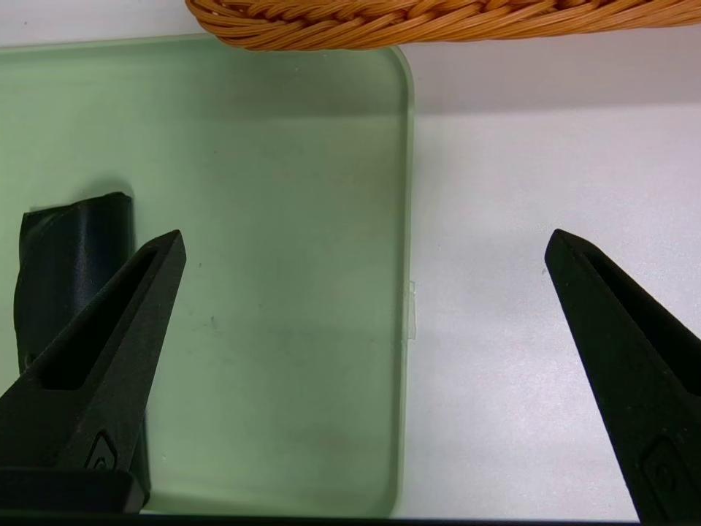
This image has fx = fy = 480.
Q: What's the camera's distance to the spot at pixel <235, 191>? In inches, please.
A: 10.1 in
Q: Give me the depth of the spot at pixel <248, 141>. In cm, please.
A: 25.3 cm
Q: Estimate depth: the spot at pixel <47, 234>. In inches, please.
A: 9.2 in
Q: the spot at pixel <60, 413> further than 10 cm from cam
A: No
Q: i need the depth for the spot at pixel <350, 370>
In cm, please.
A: 25.7 cm
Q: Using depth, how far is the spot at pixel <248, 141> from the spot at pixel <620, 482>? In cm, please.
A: 26.1 cm
